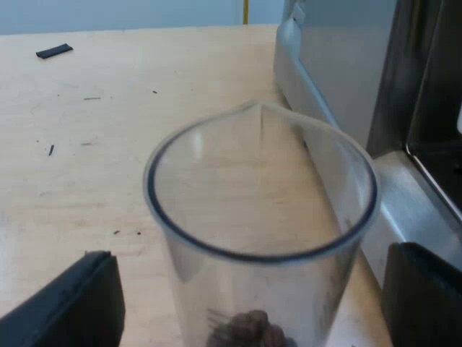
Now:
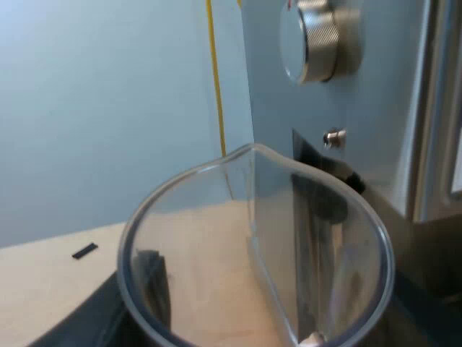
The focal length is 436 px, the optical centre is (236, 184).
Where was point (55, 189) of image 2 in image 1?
[41, 15]
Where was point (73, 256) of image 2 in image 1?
[38, 55]
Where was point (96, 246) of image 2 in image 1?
[70, 49]
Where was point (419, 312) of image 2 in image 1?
on the gripper
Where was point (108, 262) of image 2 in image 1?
[82, 67]
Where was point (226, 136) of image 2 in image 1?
out of view
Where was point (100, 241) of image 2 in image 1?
[77, 44]
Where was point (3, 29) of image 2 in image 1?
out of view
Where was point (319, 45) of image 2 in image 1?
out of view
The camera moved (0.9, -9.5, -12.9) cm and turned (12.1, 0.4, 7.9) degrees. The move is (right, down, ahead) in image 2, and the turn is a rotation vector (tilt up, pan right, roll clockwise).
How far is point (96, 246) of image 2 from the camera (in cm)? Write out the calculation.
Match in image 1: (70, 49)
Lens distortion: small
With the camera's turn undone = (70, 49) rotated by (-12.1, -0.4, -7.9) degrees = (62, 168)
Disparity in y = 168 − 246 = -78 px
Pixels from centre = 168 − 184 = -16 px
Depth = (focal length × move down − pixels from centre × move ahead) / disparity = (436 × (-9.5) − (-16) × (-12.9)) / (-78) = (-4142 − 206.4) / (-78) = -4348.4 / (-78) = 55.7 cm
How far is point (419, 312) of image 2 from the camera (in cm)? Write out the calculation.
Match in image 1: it moves with the camera, so can't triangulate
Depth ≈ 8.1 cm
